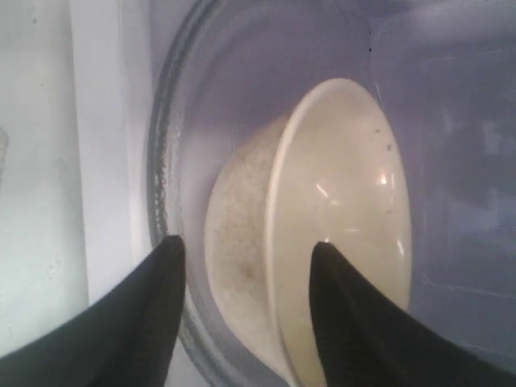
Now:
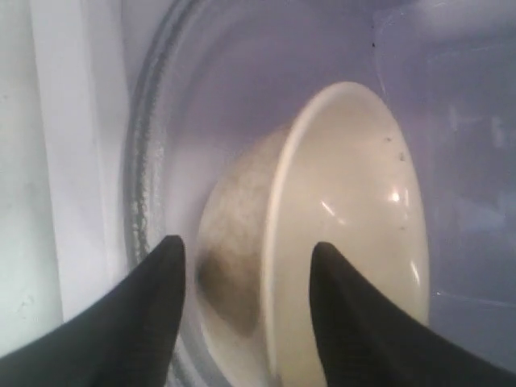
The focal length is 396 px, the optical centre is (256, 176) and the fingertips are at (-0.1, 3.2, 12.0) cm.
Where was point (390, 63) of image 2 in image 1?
[383, 66]
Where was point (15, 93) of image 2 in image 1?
[50, 80]
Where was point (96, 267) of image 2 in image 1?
[120, 233]
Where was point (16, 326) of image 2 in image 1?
[44, 286]
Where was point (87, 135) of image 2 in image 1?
[117, 116]
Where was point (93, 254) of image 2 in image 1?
[118, 221]
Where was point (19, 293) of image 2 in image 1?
[47, 257]
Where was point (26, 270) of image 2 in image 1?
[54, 237]
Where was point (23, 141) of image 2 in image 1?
[55, 122]
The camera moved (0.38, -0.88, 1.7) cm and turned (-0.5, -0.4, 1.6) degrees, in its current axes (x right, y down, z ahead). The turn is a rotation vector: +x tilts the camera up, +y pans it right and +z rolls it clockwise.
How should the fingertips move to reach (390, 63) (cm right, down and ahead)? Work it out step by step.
Match in image 1: (383, 66)
Lens distortion: small
Corrected for the turn = (383, 66) rotated by (0.5, 0.4, -1.6) degrees = (383, 58)
Shift in x = 383 − 390 = -7 px, too small to triangulate
Estimated depth ≈ 32.8 cm
Right of the camera = (x − centre x) × depth / focal length = (390 − 256) × 32.8 / 396 = 11.1 cm
Down from the camera = (y − centre y) × depth / focal length = (63 − 176) × 32.8 / 396 = -9.4 cm
From the fingertips = (right, down, depth) − fingertips = (11.1, -9.4, 32.8) − (-0.1, 3.2, 12.0) = (11.2, -12.6, 20.8) cm
Is that point where the fingertips would close? no
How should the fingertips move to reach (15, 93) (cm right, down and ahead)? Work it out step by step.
Match in image 1: (50, 80)
Lens distortion: small
Corrected for the turn = (50, 80) rotated by (0.5, 0.4, -1.6) degrees = (50, 82)
Shift in x = 50 − 15 = 35 px
Pixels from centre = 50 − 256 = -206 px
Depth = (focal length × move right − pixels from centre × move ahead) / shift = (396 × 0.38 − (-206) × 1.7) / 35 = (150.48 − (-350.2)) / 35 = 500.68 / 35 = 14.3 cm
Right of the camera = (x − centre x) × depth / focal length = (15 − 256) × 14.3 / 396 = -8.7 cm
Down from the camera = (y − centre y) × depth / focal length = (93 − 176) × 14.3 / 396 = -3.0 cm
From the fingertips = (right, down, depth) − fingertips = (-8.7, -3.0, 14.3) − (-0.1, 3.2, 12.0) = (-8.6, -6.2, 2.3) cm
Is that point where the fingertips would close? no
